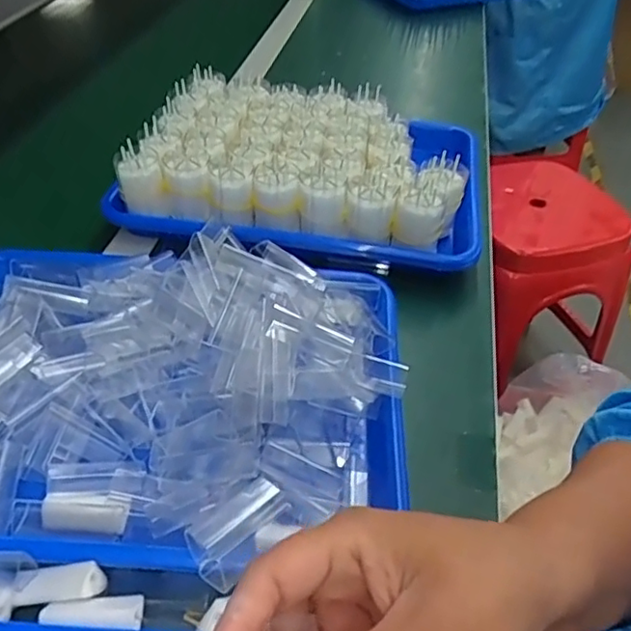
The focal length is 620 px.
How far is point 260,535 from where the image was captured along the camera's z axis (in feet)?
1.105

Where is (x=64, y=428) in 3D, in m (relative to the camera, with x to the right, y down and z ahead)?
(-0.152, 0.069, 0.376)

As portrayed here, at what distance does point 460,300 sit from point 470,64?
1.598 ft

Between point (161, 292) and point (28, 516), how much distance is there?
166 millimetres

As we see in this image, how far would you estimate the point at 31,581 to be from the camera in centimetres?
31.2

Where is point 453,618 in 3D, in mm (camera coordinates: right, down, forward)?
(44, 97, 199)

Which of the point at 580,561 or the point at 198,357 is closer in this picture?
the point at 580,561

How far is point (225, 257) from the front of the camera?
1.412 ft

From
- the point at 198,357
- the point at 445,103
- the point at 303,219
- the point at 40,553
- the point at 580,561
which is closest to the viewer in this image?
the point at 580,561

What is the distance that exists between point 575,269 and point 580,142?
1083 mm

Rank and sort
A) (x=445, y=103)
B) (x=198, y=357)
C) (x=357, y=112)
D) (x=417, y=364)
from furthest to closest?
(x=445, y=103) > (x=357, y=112) > (x=417, y=364) > (x=198, y=357)

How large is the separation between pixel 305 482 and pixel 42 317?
8.21 inches

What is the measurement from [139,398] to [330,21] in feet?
2.736

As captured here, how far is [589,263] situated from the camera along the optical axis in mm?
1031

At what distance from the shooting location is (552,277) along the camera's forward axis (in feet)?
3.399

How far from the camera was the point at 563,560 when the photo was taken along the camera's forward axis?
23.1 cm

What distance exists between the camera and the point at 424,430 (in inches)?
16.45

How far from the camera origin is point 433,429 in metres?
0.418

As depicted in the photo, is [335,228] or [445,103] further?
[445,103]

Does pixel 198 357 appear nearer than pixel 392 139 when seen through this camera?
Yes

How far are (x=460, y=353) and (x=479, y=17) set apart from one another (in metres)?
0.739

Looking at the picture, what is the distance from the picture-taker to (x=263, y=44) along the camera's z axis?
1.013m

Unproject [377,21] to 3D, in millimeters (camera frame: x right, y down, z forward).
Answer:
(100, -473, 1001)
